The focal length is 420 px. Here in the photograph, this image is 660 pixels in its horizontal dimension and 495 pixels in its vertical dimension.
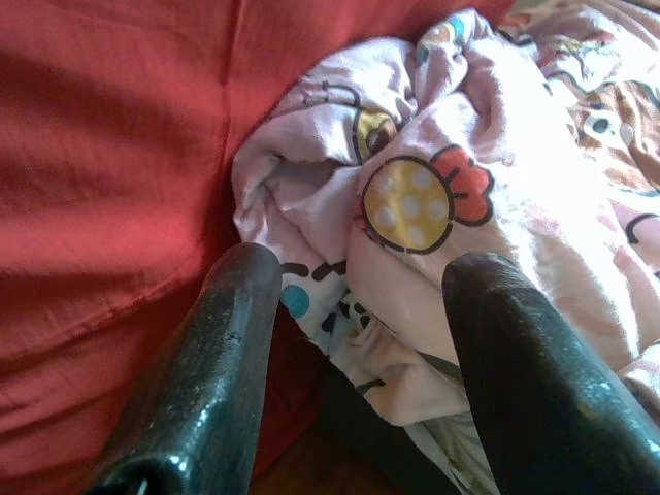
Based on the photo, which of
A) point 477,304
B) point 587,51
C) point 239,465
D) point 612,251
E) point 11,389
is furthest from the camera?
point 587,51

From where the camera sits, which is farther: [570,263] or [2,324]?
[570,263]

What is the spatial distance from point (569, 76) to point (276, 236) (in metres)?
0.45

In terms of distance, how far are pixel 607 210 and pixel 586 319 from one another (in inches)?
4.32

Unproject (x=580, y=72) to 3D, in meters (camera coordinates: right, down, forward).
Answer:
(0.319, -0.226, 0.540)

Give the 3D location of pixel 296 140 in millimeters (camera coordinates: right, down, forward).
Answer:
(-29, -84, 332)

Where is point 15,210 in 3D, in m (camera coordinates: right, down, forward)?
(-0.141, -0.016, 0.185)

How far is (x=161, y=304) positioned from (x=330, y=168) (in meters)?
0.17

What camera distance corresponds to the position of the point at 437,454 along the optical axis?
0.42 m

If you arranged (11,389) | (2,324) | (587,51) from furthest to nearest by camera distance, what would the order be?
(587,51), (11,389), (2,324)

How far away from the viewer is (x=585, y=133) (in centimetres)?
45.9

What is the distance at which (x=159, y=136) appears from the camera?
0.23 metres

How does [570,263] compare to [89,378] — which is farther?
[89,378]

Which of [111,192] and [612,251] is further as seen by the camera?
[612,251]

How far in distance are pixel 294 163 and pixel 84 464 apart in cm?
31.7

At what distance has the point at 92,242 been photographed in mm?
234

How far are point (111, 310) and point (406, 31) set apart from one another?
0.40 metres

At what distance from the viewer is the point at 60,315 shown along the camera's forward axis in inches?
9.77

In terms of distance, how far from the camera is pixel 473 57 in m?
0.41

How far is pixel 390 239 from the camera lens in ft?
0.97

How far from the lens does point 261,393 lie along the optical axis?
78mm

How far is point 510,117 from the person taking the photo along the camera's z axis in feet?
1.06

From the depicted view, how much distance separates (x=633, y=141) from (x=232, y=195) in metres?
0.43
